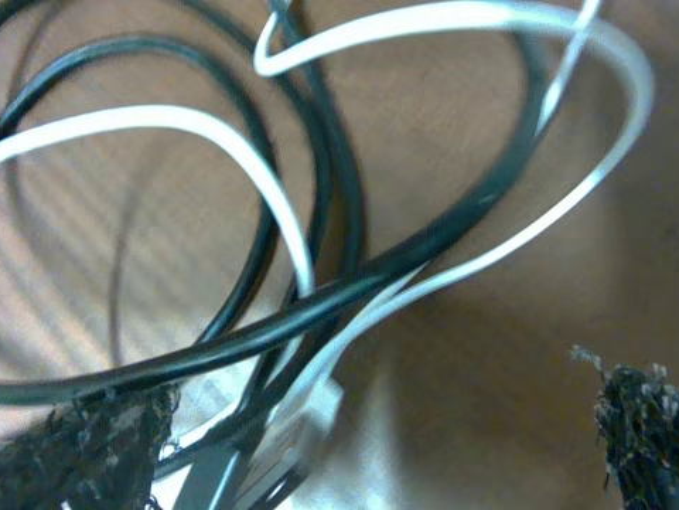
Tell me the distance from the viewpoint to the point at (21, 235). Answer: 6.2 in
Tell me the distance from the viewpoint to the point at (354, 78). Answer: 5.6 in
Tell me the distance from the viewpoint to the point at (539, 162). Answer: 5.0 in
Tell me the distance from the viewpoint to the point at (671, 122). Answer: 4.8 in
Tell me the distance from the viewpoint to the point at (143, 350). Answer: 5.6 in
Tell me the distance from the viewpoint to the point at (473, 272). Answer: 4.9 in
